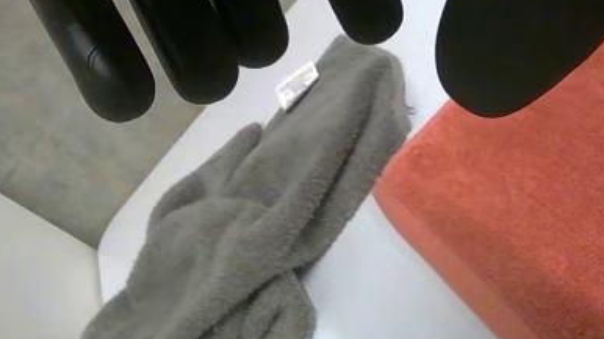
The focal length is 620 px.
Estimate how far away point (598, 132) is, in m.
0.324
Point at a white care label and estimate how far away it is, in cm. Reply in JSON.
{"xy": [298, 83], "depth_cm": 57.5}
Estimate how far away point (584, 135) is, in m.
0.329
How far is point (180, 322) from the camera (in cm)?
39.1
